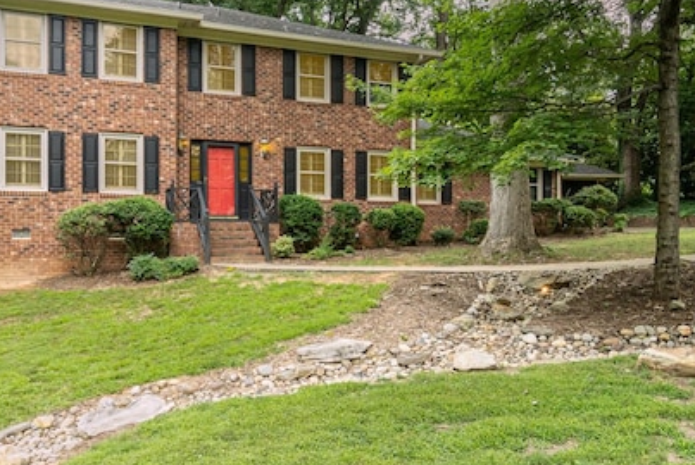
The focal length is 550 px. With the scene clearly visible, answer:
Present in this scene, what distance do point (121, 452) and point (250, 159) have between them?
968 cm

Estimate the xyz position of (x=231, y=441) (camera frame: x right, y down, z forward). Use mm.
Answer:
(-887, 1613, 4382)

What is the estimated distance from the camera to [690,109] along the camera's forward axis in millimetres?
21260

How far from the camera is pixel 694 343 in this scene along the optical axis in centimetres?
558

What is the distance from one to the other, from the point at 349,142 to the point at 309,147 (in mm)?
1085

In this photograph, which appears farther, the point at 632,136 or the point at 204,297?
the point at 204,297

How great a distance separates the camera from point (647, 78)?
7.56 m

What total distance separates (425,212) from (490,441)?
37.6 ft

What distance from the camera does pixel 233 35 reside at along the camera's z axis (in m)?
13.2

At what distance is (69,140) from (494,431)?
11.0 meters

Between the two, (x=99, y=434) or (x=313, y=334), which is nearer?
(x=99, y=434)

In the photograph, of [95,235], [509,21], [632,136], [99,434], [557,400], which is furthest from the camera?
[95,235]

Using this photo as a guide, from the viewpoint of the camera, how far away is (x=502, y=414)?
4.17 metres

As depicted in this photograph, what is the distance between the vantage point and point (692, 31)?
835cm

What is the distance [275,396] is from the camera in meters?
5.35

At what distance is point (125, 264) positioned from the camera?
37.8 ft

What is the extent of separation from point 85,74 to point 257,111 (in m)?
3.81

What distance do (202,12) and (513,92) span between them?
995 centimetres

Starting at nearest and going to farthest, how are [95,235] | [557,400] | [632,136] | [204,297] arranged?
[557,400] < [632,136] < [204,297] < [95,235]

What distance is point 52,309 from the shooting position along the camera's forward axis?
9.25m

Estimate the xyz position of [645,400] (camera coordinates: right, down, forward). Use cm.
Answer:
(221, 124, 409)

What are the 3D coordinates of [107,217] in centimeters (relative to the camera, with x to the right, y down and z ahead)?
(-463, -30, 1090)
